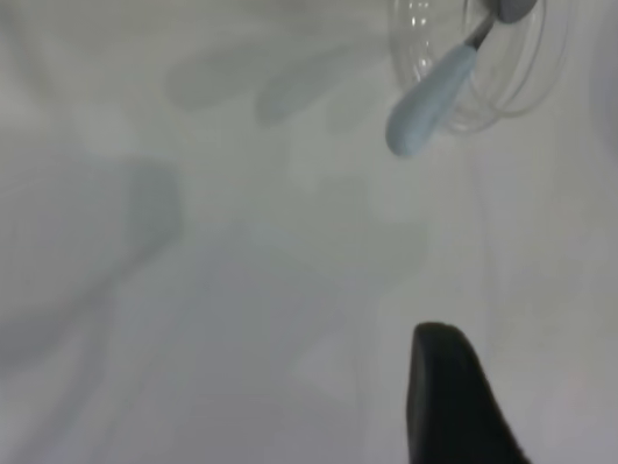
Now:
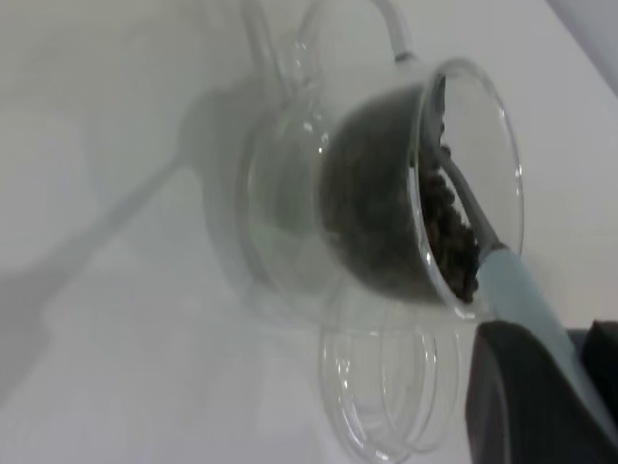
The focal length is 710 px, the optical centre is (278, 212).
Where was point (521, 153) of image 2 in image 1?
out of view
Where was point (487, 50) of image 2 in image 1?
out of view
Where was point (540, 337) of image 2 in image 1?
on the gripper
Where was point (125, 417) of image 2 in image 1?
out of view
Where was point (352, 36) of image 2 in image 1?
out of view
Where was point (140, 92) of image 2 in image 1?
out of view
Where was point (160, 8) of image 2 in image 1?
out of view
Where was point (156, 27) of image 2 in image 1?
out of view
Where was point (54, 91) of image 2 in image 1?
out of view
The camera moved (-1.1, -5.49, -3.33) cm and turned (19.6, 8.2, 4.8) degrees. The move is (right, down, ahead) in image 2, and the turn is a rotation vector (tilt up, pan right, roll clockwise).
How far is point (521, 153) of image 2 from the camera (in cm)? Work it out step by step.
Same point in image 1: out of view, so can't triangulate
Depth ≈ 50.6 cm
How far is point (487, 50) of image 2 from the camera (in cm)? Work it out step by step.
Same point in image 1: out of view, so can't triangulate
Depth ≈ 47.4 cm
